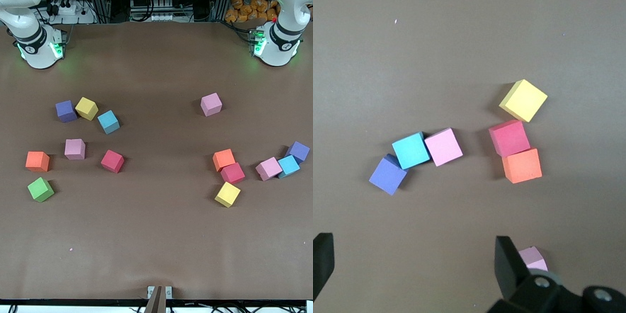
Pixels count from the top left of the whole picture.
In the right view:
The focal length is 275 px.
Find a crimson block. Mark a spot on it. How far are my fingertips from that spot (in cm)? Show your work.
Where the fingertips would meet: pixel (414, 249), depth: about 16.4 cm
Crimson block: pixel (509, 138), depth: about 55.5 cm
Ahead = object depth - fingertip depth = 55.5 - 16.4 = 39.1 cm
Right of the fingertips: about 16.7 cm
Down from the fingertips: about -7.8 cm
Distance = sqrt(ahead^2 + right^2 + down^2) = sqrt(39.1^2 + 16.7^2 + (-7.8)^2) = 43.2 cm
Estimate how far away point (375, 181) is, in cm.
57.1
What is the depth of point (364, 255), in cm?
65.8
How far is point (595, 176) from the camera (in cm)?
61.9
